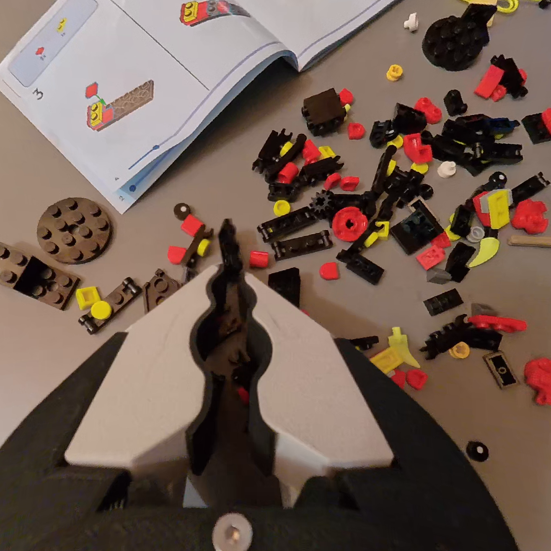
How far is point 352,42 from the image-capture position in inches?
8.40

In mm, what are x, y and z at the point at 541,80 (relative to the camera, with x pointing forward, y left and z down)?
(226, -151, -111)

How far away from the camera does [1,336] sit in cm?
12.9

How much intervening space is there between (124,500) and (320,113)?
0.594 ft

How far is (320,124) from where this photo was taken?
18.0 cm

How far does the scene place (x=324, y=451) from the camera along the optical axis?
6.5 centimetres

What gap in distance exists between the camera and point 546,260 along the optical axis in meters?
0.188

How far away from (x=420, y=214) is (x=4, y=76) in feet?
0.714

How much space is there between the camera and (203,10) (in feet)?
0.546

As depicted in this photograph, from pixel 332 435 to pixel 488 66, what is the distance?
0.243 m

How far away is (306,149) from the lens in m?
0.178

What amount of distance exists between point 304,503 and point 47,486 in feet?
0.148

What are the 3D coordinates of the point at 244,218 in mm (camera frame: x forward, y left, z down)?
(167, 17, -27)

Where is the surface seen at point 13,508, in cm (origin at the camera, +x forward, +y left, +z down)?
(4.9, 4.4, 3.9)

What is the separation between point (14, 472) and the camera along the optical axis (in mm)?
54

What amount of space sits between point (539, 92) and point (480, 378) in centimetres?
17.3

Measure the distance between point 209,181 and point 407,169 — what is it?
0.339ft

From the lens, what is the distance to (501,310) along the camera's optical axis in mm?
175
